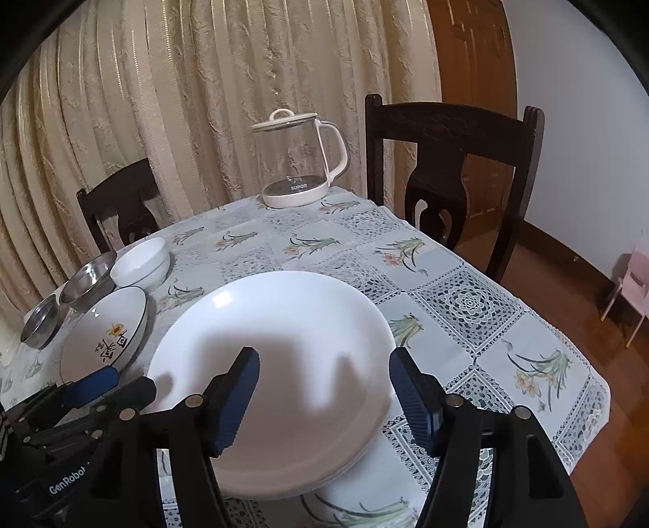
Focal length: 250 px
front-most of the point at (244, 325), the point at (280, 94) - the point at (244, 325)
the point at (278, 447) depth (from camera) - 147 millimeters
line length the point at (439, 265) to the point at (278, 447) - 261 millimeters
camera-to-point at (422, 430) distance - 70 millimeters
